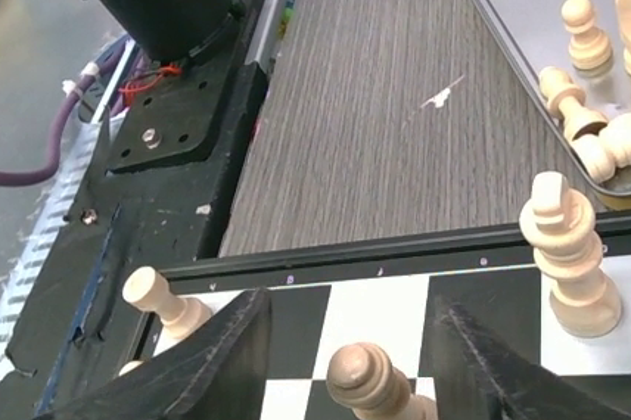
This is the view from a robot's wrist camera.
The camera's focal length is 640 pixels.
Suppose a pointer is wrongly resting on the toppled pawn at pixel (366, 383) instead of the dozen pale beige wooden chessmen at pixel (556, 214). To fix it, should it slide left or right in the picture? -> right
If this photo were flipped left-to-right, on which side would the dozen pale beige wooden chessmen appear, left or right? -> left
